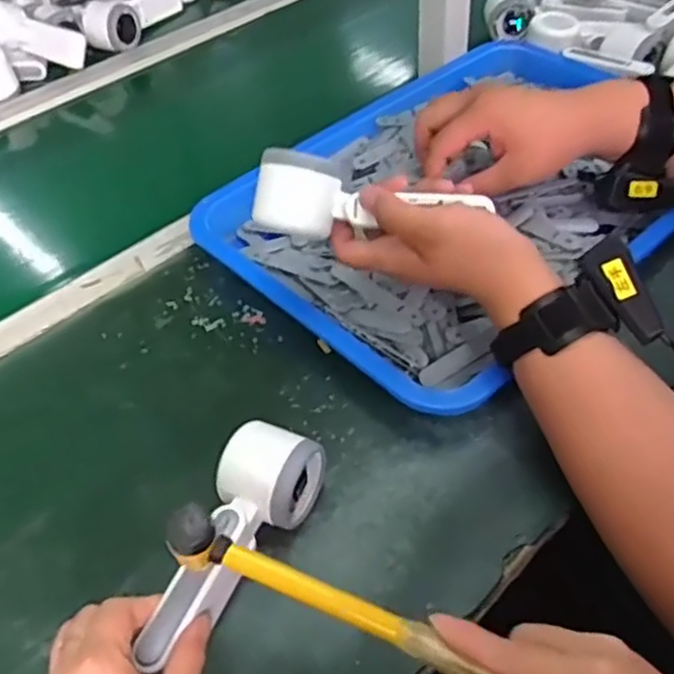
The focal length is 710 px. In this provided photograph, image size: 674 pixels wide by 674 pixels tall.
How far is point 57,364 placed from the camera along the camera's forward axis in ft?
1.89

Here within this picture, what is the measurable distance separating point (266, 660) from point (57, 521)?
0.18m

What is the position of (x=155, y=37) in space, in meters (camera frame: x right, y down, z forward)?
(-0.257, -0.425, 1.020)

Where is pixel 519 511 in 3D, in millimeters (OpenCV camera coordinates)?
(121, 116, 465)

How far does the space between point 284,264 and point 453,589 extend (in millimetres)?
311

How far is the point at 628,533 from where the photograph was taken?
1.415 ft

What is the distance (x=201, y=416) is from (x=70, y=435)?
0.318ft

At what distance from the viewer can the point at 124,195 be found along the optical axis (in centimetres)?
182.4

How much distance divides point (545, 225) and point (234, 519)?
0.36 metres

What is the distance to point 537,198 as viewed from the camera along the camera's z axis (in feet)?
2.08

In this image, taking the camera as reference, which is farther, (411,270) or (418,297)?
(418,297)

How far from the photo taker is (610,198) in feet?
1.96

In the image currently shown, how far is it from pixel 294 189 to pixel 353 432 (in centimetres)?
18.0

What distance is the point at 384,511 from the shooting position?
0.48 metres

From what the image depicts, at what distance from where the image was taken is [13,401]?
1.816 ft

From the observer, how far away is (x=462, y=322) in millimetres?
555

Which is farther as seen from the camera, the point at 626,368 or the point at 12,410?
the point at 12,410

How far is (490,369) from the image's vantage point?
503 mm

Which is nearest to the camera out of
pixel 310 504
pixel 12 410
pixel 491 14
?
pixel 310 504

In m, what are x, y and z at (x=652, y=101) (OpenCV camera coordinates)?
(0.251, -0.187, 0.566)

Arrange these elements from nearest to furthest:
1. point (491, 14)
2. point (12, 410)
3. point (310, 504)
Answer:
point (310, 504)
point (12, 410)
point (491, 14)

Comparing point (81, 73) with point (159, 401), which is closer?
point (159, 401)

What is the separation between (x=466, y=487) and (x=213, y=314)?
264 mm
